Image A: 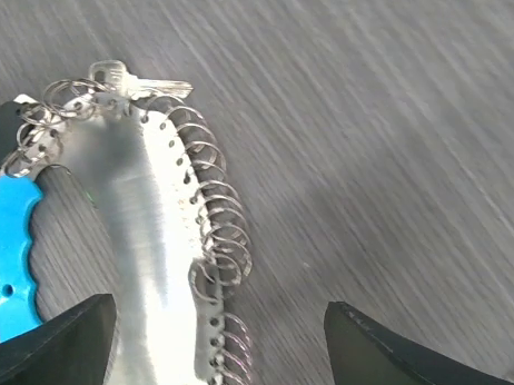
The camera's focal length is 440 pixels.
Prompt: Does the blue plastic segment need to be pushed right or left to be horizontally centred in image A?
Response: right

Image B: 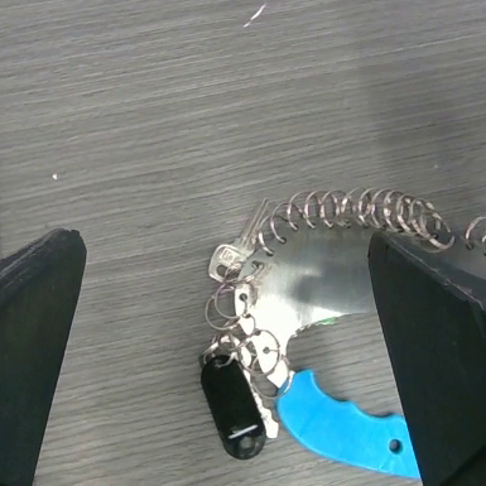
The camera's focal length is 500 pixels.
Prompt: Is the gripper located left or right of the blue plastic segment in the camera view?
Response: left

